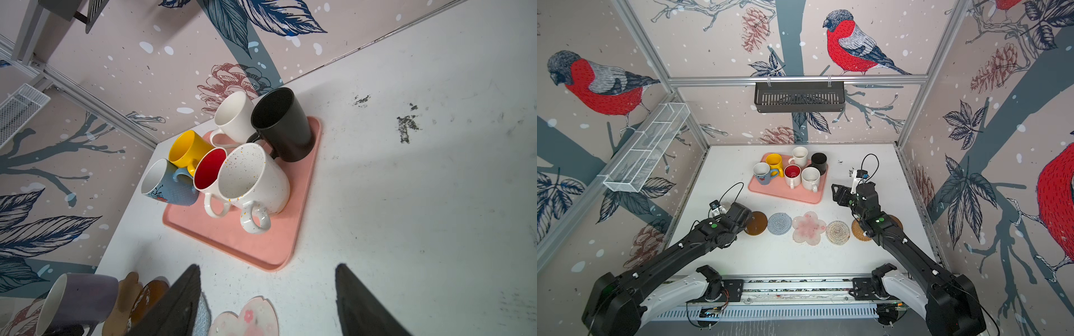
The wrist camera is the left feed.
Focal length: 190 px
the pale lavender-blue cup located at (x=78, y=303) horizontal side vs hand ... left
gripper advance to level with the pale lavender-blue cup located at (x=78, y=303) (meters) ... 0.136
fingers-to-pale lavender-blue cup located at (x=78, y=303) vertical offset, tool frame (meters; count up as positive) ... -0.263
